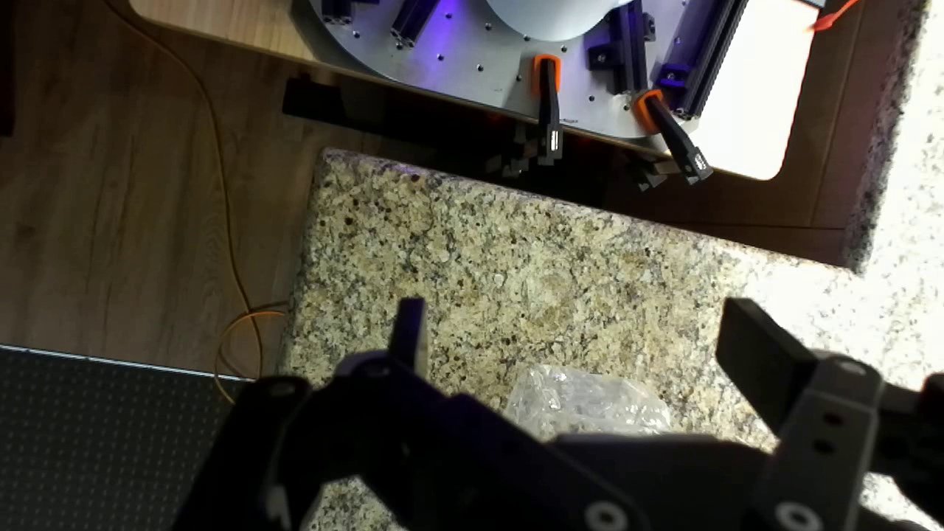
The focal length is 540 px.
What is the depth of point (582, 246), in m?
0.514
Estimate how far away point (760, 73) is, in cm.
59.7
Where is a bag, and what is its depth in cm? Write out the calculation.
Pixel: (590, 398)
Edges: (507, 399), (671, 411)
Size in the image = √((671 − 507)² + (411 − 399)²) = 164 px
Real size ≈ 14.9 cm
Depth = focal length × real size ÷ size in the image = 540 × 14.9 ÷ 164 = 49.1 cm
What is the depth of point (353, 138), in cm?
132.0
